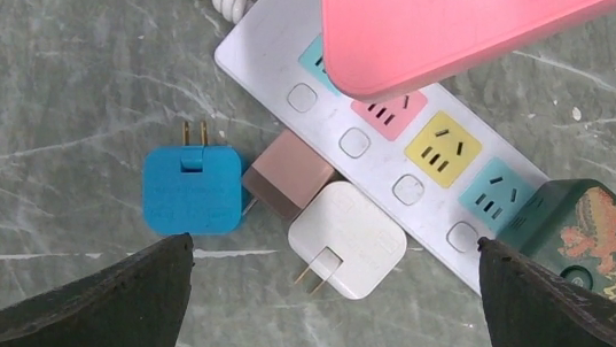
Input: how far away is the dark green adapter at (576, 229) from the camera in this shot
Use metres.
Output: 0.228 metres
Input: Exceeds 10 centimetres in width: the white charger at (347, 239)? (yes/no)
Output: no
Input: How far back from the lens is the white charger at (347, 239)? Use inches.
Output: 12.1 inches
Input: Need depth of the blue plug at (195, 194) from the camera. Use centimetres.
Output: 31.3 centimetres
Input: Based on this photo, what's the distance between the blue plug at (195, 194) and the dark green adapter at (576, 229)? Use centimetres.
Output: 22.1 centimetres
